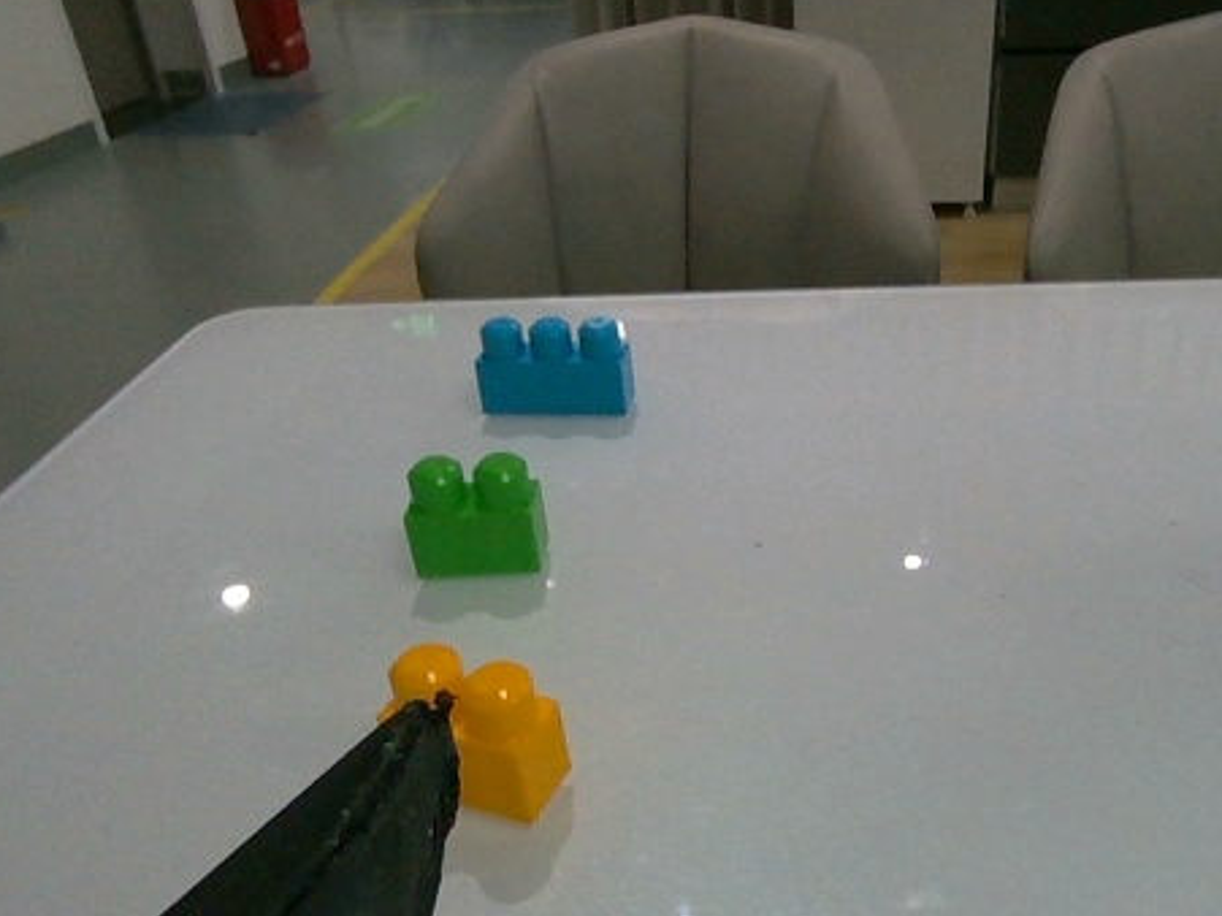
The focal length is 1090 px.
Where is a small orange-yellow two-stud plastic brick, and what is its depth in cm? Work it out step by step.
Pixel: (510, 738)
Opposite edges: (411, 649), (552, 795)
Apparent size = sqrt((552 - 411)**2 + (795 - 649)**2) = 203 px
Real size ~ 7.8 cm
Depth = focal length * real size / apparent size = 1090 * 7.8 / 203 = 41.9 cm
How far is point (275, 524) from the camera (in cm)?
60.2
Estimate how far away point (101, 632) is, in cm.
52.5
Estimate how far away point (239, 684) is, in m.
0.489
